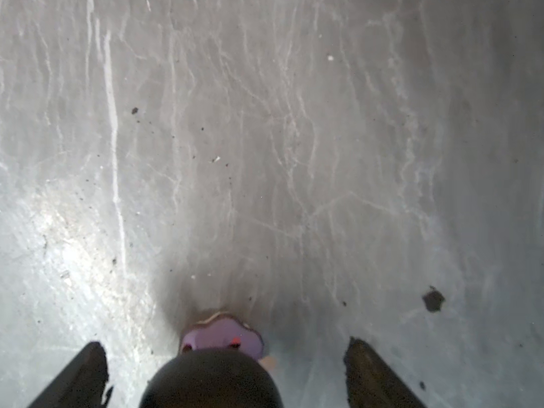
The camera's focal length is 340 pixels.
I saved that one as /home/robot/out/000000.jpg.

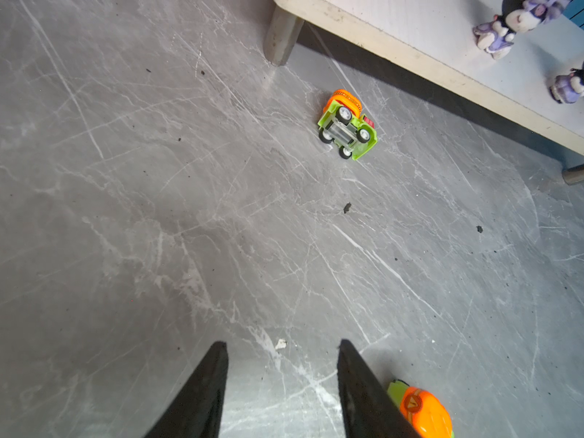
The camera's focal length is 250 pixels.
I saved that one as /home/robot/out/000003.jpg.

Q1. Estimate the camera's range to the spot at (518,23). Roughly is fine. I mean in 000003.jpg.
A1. 8in

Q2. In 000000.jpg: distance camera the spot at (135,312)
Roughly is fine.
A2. 5in

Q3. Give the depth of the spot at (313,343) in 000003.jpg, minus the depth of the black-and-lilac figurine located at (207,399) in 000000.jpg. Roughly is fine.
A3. 4in

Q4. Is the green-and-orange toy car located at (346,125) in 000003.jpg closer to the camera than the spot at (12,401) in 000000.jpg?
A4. no

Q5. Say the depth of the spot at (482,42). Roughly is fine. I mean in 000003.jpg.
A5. 9in

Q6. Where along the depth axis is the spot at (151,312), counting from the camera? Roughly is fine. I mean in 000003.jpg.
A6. 5in

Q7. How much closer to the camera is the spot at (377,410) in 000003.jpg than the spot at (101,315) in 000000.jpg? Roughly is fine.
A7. 2in

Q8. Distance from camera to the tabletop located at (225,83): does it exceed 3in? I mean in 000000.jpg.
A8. yes

